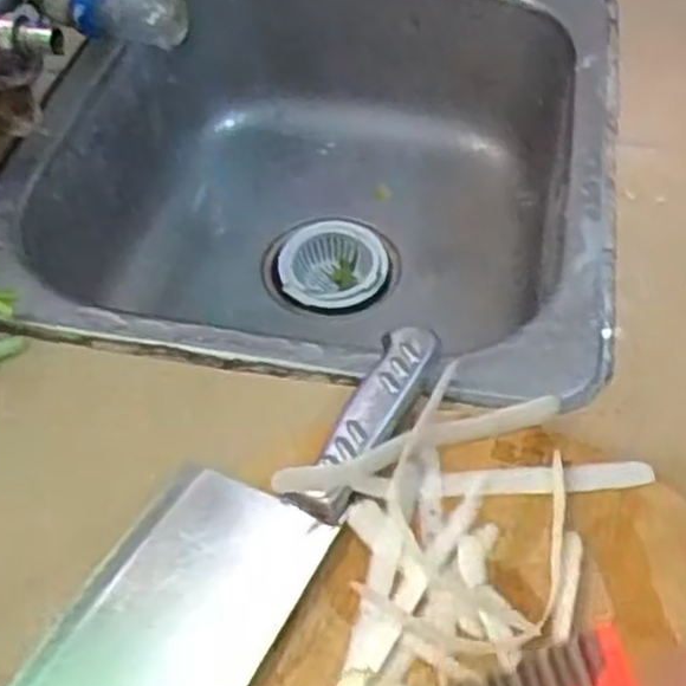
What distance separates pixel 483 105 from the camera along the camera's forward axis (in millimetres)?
776

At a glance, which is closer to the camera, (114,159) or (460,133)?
(114,159)

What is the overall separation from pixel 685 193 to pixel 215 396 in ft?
1.026

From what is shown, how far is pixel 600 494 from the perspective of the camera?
1.378 ft

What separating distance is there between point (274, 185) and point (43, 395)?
0.397 metres

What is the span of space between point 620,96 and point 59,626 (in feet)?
1.572

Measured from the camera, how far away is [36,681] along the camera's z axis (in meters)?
0.377

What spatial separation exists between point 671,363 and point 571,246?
0.094 metres

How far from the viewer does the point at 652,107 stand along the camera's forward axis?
0.620 m

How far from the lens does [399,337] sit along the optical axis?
1.481 feet

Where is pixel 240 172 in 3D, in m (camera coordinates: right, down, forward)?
(-0.090, -0.151, 0.821)

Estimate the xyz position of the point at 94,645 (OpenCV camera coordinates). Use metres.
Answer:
(-0.098, 0.119, 0.381)

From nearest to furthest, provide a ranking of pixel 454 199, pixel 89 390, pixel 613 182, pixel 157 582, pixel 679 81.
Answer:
pixel 157 582
pixel 89 390
pixel 613 182
pixel 679 81
pixel 454 199

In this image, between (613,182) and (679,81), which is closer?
(613,182)

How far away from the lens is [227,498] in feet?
1.379

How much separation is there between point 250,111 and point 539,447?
0.492 m

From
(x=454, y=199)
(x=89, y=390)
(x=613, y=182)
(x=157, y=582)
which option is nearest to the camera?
(x=157, y=582)

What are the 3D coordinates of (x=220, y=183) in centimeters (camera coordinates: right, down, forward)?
(-10.6, -13.9, 81.0)

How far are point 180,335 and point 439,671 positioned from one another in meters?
0.221

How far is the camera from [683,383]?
47.2 cm

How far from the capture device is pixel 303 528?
407mm

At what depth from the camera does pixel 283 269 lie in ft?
2.406

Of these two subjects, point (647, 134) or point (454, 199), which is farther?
point (454, 199)
